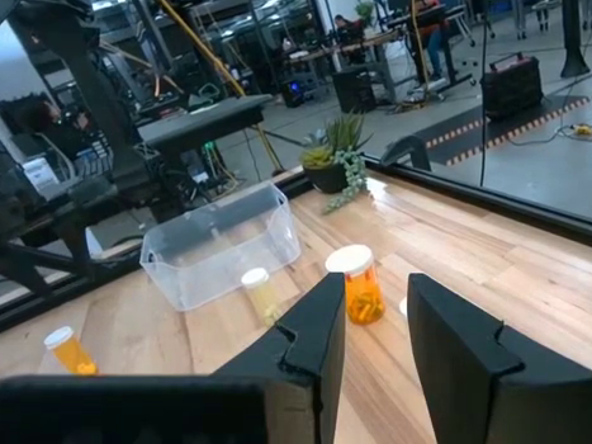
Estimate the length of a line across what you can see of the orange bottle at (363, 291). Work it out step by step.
Actual size ≈ 7.8 cm
Edge pixels: (343, 247), (377, 320)
Size in the image = √((377 - 343)² + (320 - 247)²) = 81 px
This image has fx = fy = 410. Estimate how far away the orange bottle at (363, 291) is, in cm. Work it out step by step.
Distance from the camera = focal length × actual size / size in the image = 410 × 7.8 / 81 = 39.5 cm
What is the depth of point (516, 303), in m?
0.368
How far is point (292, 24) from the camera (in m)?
4.407
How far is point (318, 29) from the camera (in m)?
4.457
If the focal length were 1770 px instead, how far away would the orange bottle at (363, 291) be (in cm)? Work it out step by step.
Distance from the camera = focal length × actual size / size in the image = 1770 × 7.8 / 81 = 170.4 cm
